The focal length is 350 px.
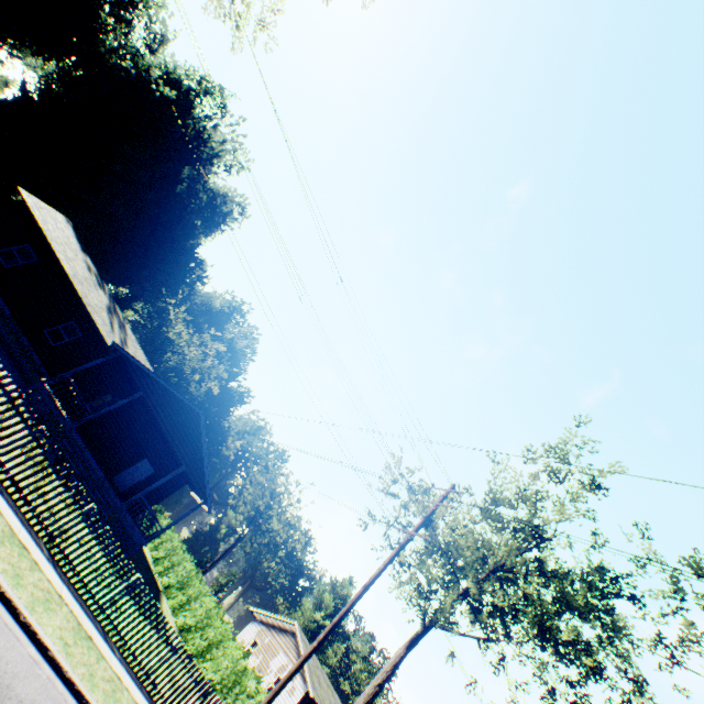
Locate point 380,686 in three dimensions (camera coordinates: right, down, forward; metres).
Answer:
(1.36, 16.25, 17.08)

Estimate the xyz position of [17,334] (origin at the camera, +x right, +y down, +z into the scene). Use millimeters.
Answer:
(-19581, -997, 20578)

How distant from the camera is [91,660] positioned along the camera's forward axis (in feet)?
25.1

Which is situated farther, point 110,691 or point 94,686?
point 110,691

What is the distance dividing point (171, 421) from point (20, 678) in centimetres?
1615

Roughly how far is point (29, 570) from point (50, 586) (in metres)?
0.83

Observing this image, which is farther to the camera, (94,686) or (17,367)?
(17,367)

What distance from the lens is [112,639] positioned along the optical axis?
31.4 feet

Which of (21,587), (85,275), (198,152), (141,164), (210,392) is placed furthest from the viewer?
(210,392)

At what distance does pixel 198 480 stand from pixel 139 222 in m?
36.1

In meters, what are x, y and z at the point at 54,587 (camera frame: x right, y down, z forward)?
(-6.72, 5.33, 7.95)

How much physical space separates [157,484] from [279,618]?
22139mm

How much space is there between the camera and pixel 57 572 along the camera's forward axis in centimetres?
865

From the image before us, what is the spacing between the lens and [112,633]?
10273 mm

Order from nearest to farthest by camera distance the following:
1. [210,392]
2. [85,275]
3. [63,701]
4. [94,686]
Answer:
[63,701] → [94,686] → [85,275] → [210,392]

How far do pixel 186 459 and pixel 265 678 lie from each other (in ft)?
71.4

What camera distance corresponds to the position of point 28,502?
891cm

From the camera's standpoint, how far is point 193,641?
65.8 ft

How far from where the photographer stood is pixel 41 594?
7172 millimetres

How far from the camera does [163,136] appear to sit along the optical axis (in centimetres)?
4597

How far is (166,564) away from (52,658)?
26.6 m

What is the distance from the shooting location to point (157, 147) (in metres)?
47.3

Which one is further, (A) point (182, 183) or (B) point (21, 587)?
(A) point (182, 183)
